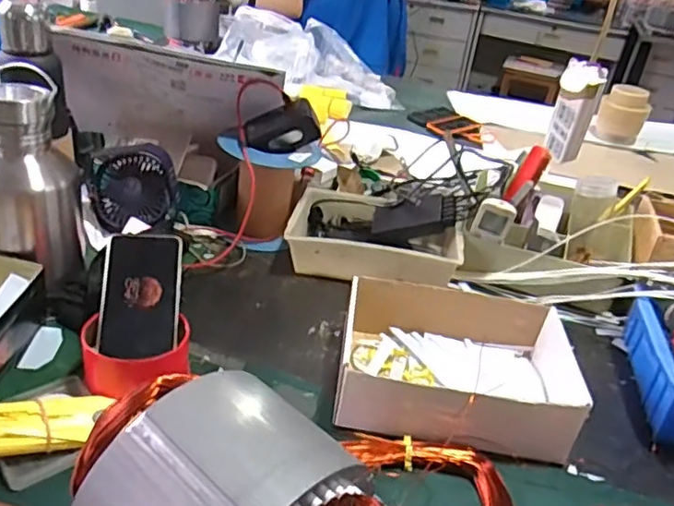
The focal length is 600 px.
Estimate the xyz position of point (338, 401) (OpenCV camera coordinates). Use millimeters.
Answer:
(2, 148, 605)

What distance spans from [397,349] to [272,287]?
0.706 ft

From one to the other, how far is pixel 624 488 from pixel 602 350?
0.225 metres

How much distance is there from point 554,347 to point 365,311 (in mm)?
220

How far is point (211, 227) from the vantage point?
2.989 feet

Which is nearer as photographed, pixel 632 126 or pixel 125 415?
pixel 125 415

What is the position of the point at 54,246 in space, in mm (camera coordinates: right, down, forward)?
(-332, -8, 705)

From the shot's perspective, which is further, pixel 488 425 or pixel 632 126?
pixel 632 126

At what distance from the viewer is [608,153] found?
4.899ft

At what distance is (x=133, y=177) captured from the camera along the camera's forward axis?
2.794ft

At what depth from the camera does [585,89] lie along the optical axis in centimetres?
91.8

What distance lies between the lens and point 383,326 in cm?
74.0

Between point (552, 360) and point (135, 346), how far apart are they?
45.2 centimetres

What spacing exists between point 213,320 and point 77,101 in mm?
445

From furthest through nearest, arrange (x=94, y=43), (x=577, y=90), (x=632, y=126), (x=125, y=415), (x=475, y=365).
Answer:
(x=632, y=126) > (x=577, y=90) > (x=94, y=43) > (x=475, y=365) > (x=125, y=415)

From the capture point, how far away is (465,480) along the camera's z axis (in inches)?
22.71

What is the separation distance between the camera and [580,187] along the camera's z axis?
87.3 centimetres

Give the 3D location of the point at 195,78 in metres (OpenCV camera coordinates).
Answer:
(-0.198, -0.243, 0.839)

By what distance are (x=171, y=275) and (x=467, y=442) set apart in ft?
1.146

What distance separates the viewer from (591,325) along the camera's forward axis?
0.831m

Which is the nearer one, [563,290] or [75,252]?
[75,252]

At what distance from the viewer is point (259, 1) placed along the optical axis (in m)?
1.973

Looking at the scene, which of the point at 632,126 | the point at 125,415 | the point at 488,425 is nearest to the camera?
the point at 125,415
